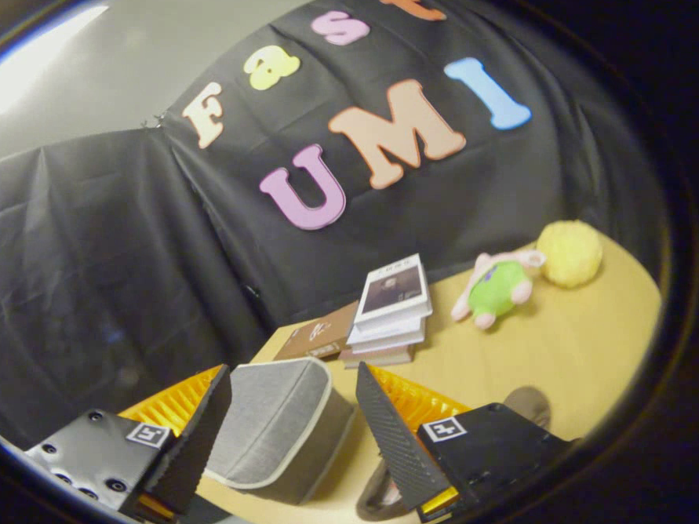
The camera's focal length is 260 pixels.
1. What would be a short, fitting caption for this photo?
Robot gripper over a cluttered table
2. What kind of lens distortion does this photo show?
Fisheye distortion
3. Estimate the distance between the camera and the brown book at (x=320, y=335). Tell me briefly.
Depth: 64.5 cm.
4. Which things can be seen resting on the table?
A grey fabric box, a stack of books or boxes, a pink and green plush toy, a yellow fluffy ball and a dark item partly hidden by the gripper are on the table.
